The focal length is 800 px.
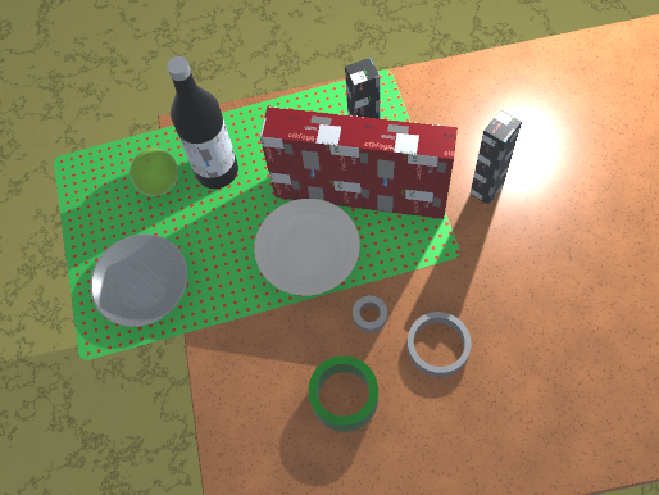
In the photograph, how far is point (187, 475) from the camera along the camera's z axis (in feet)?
6.623

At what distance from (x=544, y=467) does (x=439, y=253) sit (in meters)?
0.354

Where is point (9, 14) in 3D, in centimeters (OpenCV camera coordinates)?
(-108.9, -79.1, 265.6)

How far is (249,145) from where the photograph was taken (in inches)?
54.93

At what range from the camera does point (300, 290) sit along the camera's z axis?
4.143ft

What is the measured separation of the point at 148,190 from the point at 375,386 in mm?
494

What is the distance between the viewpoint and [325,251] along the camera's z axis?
4.270 feet

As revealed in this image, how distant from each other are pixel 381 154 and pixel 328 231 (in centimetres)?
20.6

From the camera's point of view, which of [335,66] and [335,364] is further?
[335,66]

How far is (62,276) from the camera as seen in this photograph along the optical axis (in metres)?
2.255

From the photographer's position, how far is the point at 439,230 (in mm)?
1310

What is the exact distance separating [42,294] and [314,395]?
1331 millimetres

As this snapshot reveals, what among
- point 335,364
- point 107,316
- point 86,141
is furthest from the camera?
point 86,141

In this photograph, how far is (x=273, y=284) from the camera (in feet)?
4.155

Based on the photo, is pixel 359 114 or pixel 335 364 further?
pixel 359 114

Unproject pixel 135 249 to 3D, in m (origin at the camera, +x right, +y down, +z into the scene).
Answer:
(-0.321, 0.003, 1.314)

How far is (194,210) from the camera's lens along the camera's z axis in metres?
1.350
